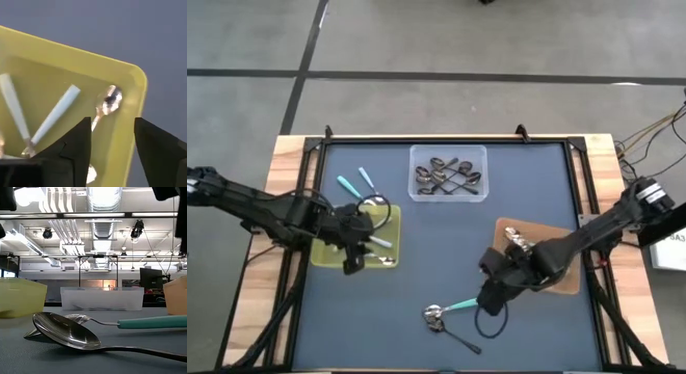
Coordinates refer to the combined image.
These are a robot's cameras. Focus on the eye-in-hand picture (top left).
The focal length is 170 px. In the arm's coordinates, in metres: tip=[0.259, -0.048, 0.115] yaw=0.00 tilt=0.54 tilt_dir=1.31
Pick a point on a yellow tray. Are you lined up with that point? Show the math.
Yellow tray: pixel (139, 78)
Going straight down, the gripper lands at: (93, 125)
Offset right in the image ≈ 0.045 m
Offset up in the image ≈ 0.050 m
Image right, in the arm's axes = (cos(yaw), sin(yaw)) = (cos(0.00), sin(0.00)) = (1.000, 0.000)
Image up, in the arm's axes = (-sin(yaw), cos(yaw)) = (0.000, 1.000)
Move = offset right * image right + offset up * image up = 0.045 * (1.000, 0.000) + 0.050 * (0.000, 1.000) = (0.045, 0.050) m
New position = tip + move = (0.259, -0.048) + (0.045, 0.050) = (0.304, 0.002) m
Distance to move = sqrt(0.045^2 + 0.050^2) = 0.067 m
Lined up (within 0.02 m)? 0.067 >= 0.02, so no
